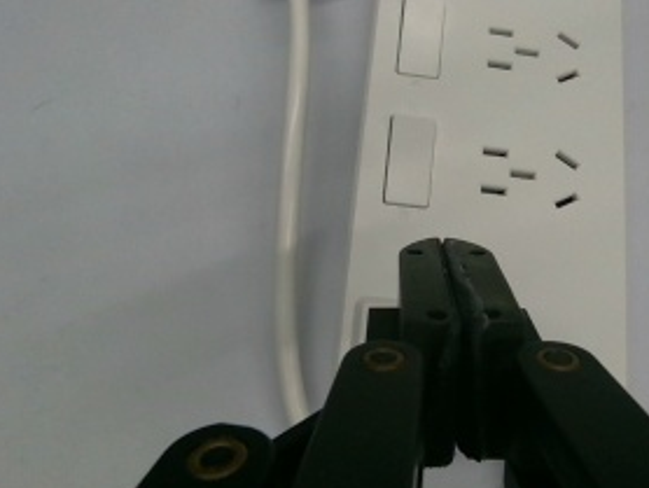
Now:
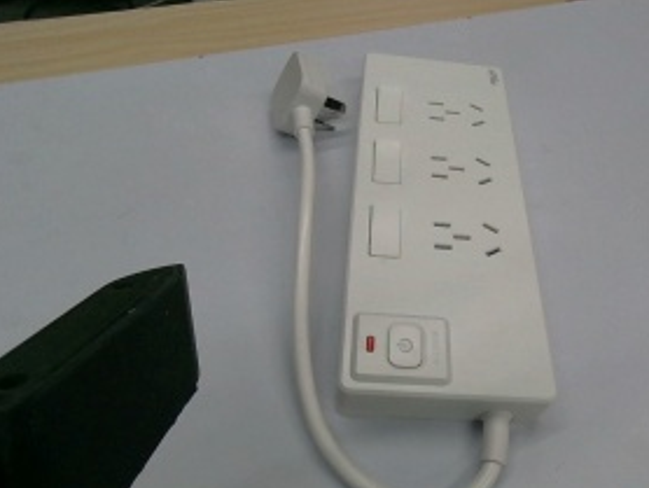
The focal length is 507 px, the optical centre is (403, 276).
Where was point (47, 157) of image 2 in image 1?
out of view
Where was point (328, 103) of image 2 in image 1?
out of view
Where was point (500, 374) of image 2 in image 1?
hidden
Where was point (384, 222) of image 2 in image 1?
[408, 147]
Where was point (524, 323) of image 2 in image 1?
[597, 320]
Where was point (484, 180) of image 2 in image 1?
[566, 75]
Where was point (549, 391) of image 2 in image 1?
hidden
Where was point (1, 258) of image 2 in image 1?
out of view
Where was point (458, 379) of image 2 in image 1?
hidden
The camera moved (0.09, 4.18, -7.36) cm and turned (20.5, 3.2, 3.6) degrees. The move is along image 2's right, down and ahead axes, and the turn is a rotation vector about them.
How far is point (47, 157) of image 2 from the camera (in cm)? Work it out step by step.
Match in image 1: out of view, so can't triangulate
Depth by eye ~ 25.7 cm
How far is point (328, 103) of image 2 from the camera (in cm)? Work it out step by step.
Match in image 1: out of view, so can't triangulate
Depth by eye ~ 28.2 cm
